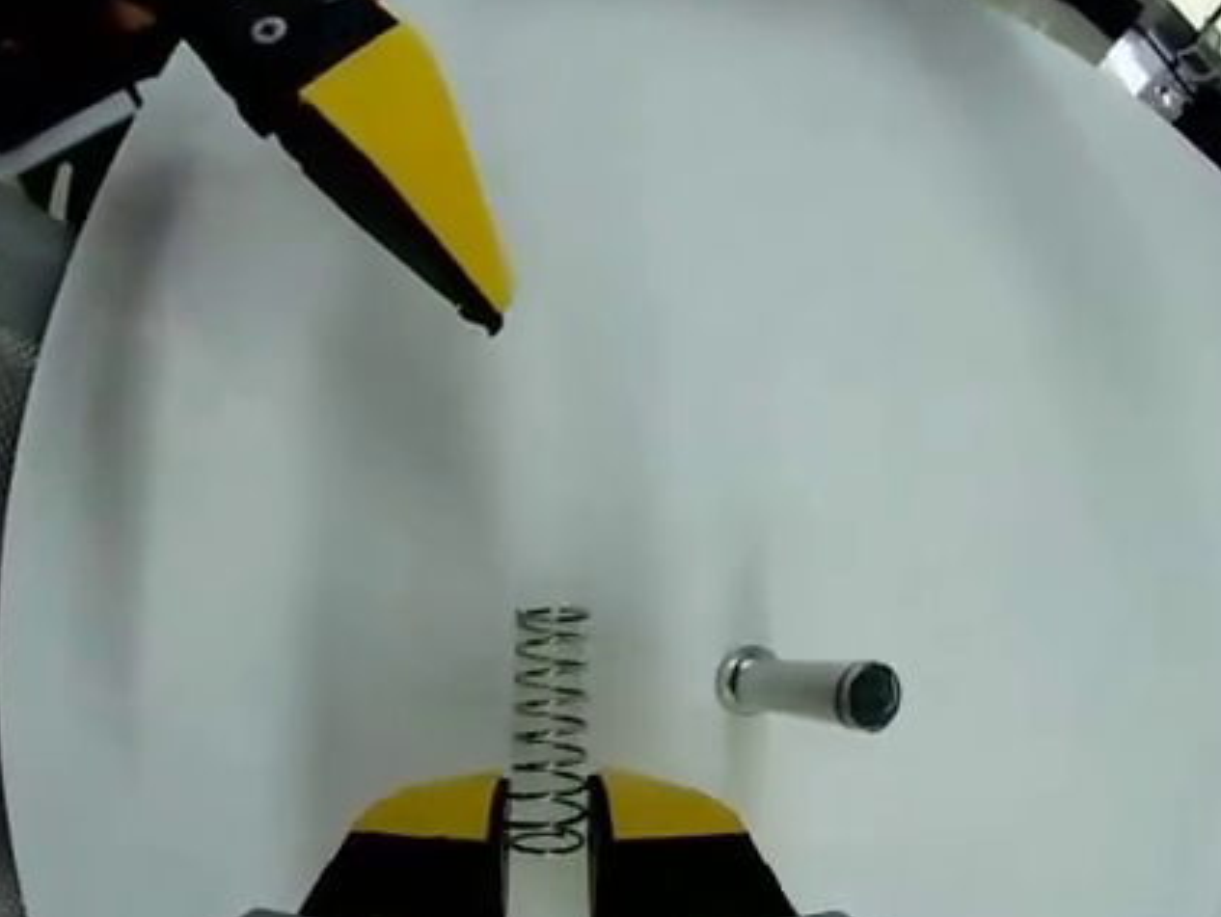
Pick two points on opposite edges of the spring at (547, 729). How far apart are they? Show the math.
True span ~ 1.6 cm
Opposite edges: (516, 729), (586, 730)
Span in the image = sqrt((586 - 516)**2 + (730 - 729)**2) = 70 px
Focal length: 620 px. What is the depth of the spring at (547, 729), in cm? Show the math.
Distance from the camera = focal length * true span / span in the image = 620 * 1.6 / 70 = 14.2 cm
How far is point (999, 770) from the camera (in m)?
0.131
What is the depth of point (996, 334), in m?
0.162
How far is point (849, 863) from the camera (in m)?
0.126
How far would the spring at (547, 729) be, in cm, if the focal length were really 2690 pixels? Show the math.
Distance from the camera = focal length * true span / span in the image = 2690 * 1.6 / 70 = 61.5 cm
